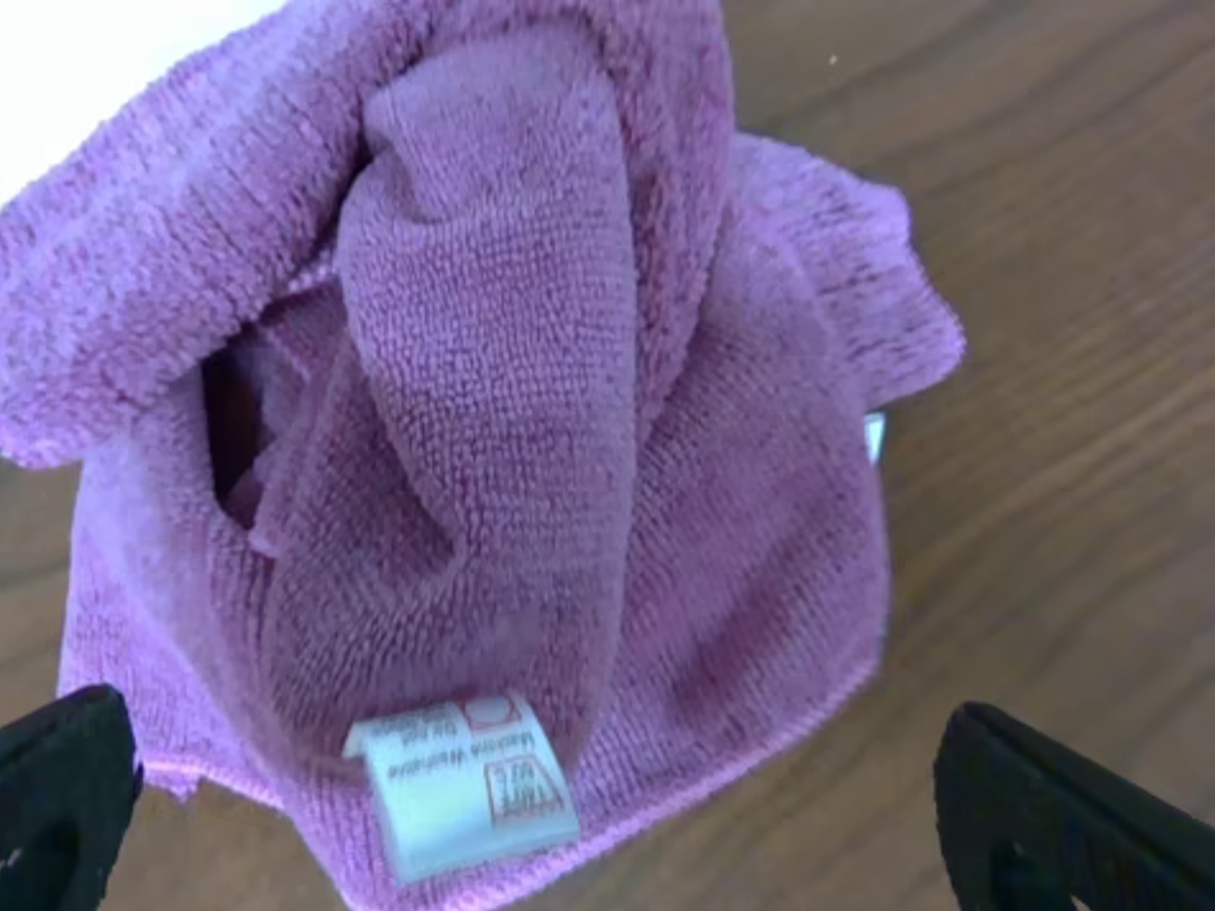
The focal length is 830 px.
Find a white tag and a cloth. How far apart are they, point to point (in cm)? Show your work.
White tag: at (466, 776), depth ≈ 9.3 cm
Cloth: at (454, 331), depth ≈ 11.5 cm
Difference across the image ≈ 5.3 cm
Depth difference = 11.5 - 9.3 = 2.2 cm
Distance = sqrt(difference across the image^2 + depth difference^2) = sqrt(5.3^2 + 2.2^2) = 5.7 cm
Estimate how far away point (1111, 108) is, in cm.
22.2
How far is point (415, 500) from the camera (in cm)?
11.6
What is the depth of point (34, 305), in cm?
14.9
